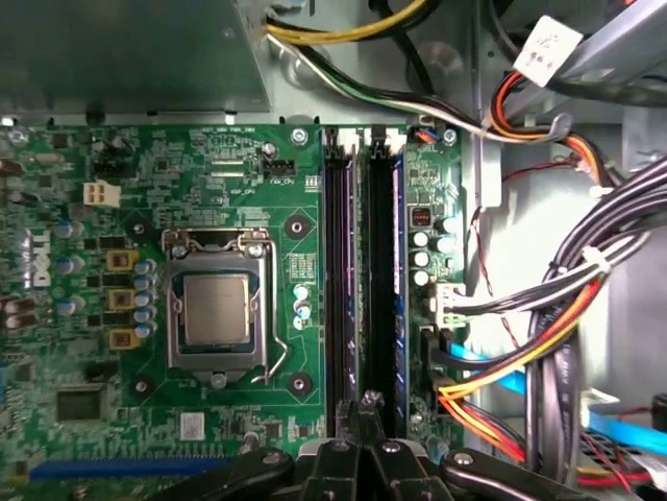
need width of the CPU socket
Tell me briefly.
About 5.0 cm across.

